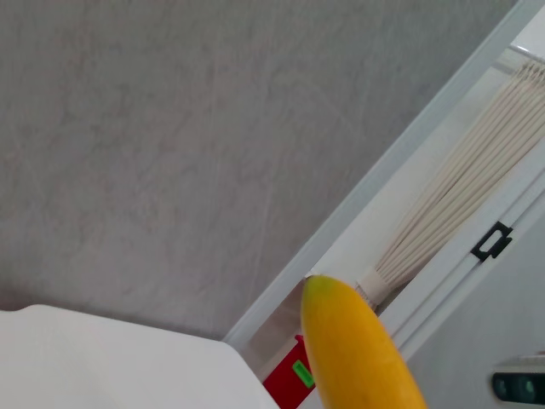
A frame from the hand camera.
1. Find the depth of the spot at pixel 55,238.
approximately 51.1 cm
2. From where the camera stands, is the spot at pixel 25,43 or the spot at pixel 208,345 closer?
the spot at pixel 25,43
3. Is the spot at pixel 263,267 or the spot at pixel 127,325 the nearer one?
the spot at pixel 127,325
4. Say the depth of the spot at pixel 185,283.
approximately 68.4 cm
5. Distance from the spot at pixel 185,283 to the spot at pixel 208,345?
approximately 13.0 cm
